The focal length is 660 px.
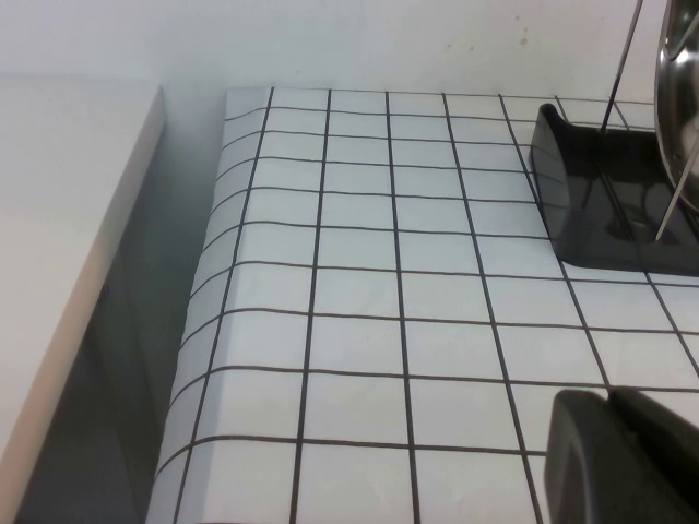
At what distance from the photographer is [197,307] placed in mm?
379

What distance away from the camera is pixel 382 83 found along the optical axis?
1.936 ft

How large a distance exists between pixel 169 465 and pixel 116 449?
0.422 metres

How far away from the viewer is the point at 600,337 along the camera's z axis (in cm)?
35.3

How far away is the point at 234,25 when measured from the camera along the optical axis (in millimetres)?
550

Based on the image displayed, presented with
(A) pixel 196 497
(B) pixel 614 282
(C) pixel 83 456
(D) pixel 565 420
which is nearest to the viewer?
(D) pixel 565 420

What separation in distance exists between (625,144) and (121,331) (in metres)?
0.499

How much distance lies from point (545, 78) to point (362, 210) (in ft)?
0.851

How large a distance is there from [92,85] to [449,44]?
0.307 meters

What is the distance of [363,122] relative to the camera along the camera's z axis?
21.39 inches

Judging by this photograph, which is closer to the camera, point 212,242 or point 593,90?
point 212,242

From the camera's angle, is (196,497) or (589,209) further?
(589,209)

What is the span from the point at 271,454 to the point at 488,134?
34.6cm

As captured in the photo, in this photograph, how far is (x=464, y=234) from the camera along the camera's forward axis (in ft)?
1.390

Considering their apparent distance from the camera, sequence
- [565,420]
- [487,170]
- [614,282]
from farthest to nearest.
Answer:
[487,170] → [614,282] → [565,420]

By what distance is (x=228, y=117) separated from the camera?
54.3cm

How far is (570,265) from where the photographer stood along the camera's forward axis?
0.400 meters

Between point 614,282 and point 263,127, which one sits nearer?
point 614,282

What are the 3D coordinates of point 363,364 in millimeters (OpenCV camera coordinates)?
(9, 47, 335)

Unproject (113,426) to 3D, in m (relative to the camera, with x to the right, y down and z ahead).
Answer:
(-0.232, 0.156, 0.665)

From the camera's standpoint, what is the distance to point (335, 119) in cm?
54.6

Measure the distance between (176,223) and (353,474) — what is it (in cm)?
44.5

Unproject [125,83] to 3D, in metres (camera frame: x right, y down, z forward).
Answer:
(-0.191, -0.163, 0.576)
